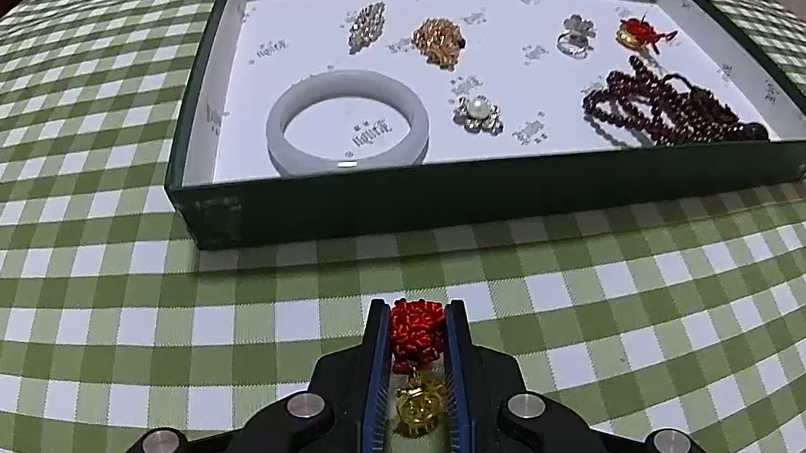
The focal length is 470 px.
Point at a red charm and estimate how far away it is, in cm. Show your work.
Location: (415, 328)
Endpoints: (417, 301), (417, 370)
Size in pixels = 370 − 301 = 69 px
True size ≈ 1.9 cm
Distance from the camera = focal length × true size ÷ size in pixels = 470 × 1.9 ÷ 69 = 12.9 cm
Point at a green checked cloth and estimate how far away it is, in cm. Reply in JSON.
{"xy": [29, 135], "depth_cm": 19.4}
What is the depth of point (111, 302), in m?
0.142
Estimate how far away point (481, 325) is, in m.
0.152
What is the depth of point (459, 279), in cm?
16.3
